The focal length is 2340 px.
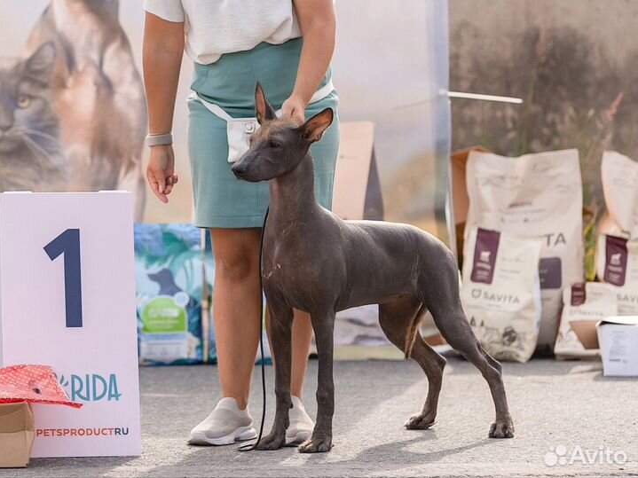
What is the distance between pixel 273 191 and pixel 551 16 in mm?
6458

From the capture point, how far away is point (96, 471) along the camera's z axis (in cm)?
591

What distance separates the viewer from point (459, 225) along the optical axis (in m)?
11.7

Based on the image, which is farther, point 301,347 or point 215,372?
point 215,372

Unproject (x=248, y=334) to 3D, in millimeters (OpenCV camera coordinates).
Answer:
(-209, 285, 6980)

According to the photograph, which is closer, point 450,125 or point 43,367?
point 43,367

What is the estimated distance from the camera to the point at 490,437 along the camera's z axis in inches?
271

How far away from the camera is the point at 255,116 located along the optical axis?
6.56 meters

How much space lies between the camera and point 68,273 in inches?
246

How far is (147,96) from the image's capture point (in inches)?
276

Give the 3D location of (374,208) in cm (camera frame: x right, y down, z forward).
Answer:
(26, -14, 1089)

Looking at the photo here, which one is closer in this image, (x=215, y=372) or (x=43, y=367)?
(x=43, y=367)

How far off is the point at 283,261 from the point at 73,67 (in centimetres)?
465

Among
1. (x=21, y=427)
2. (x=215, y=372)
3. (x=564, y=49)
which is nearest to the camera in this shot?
(x=21, y=427)

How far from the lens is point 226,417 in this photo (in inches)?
270

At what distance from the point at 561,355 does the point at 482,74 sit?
234 cm

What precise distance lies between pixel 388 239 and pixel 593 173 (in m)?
6.05

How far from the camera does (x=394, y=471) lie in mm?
5750

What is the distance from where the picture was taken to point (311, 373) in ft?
33.7

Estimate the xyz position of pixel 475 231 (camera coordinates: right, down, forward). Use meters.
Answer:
(0.75, -0.04, 11.30)

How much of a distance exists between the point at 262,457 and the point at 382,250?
29.0 inches

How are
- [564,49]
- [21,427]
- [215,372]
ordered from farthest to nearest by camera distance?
[564,49]
[215,372]
[21,427]

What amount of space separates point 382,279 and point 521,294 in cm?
440
